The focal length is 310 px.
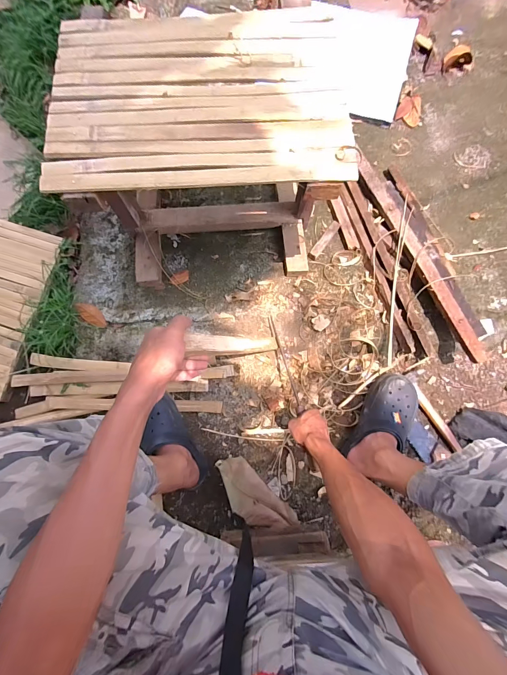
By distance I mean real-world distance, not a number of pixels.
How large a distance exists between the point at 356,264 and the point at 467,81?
736 millimetres

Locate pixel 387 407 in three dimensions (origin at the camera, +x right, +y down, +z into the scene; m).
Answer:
(0.311, 0.161, 0.734)

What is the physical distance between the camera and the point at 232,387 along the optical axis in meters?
0.83

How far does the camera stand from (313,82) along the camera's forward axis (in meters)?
0.52

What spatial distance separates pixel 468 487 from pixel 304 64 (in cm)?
76.6

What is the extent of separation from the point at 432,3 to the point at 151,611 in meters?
1.74

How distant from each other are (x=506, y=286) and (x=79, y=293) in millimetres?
1147

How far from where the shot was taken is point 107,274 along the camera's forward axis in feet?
2.81

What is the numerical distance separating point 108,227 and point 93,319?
0.28m

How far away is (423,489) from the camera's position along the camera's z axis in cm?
56.5

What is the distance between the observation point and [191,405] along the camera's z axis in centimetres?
81.9

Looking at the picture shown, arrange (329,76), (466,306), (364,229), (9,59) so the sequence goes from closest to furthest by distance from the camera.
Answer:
1. (329,76)
2. (466,306)
3. (364,229)
4. (9,59)

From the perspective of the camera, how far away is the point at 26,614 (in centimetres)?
25.9

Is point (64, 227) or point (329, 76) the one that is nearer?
point (329, 76)

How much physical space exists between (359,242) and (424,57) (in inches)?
28.03

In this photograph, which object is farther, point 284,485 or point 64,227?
point 64,227

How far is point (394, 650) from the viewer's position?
14.90 inches

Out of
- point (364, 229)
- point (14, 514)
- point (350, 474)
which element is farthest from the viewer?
point (364, 229)

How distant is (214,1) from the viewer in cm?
107.3

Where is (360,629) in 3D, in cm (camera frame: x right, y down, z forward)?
(13.2, 36.1, 39.7)

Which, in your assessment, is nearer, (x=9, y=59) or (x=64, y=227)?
(x=64, y=227)

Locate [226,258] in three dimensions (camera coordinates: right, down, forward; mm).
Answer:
(-76, -223, 868)

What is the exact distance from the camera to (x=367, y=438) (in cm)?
70.9
